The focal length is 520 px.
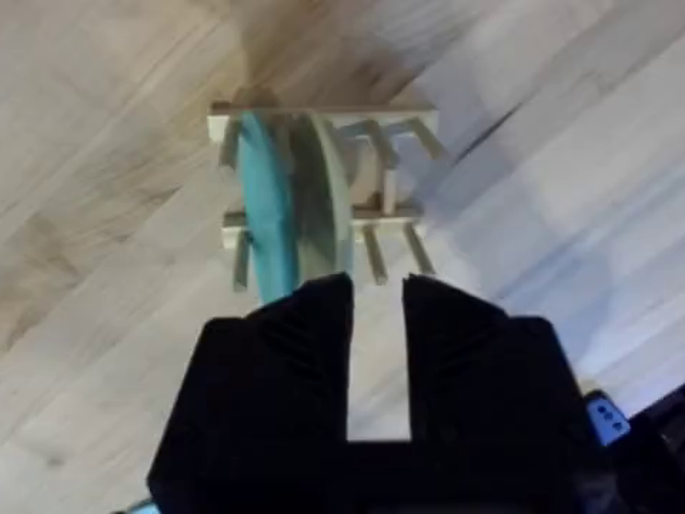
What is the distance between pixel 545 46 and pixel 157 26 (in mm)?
210

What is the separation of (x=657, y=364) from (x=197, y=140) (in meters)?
0.430

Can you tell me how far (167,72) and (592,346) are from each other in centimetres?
38.2

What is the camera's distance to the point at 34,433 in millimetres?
402

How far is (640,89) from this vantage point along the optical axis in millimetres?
312

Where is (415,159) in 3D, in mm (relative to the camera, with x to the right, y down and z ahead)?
(46, -61, 320)

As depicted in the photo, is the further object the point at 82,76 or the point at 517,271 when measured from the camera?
the point at 517,271

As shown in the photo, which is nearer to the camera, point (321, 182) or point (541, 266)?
point (321, 182)

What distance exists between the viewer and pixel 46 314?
0.347 meters

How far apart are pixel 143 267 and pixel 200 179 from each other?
7.3cm

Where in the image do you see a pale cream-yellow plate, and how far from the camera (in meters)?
(328, 193), 0.223 meters

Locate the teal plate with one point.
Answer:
[264,193]

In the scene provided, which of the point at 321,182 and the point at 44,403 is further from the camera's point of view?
the point at 44,403

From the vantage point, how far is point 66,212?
0.311m

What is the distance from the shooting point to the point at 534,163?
0.331m

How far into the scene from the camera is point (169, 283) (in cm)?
34.6

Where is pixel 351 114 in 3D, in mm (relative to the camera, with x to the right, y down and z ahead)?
(5, -78, 285)

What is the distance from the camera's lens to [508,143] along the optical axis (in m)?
0.321

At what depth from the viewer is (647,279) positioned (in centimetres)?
40.0
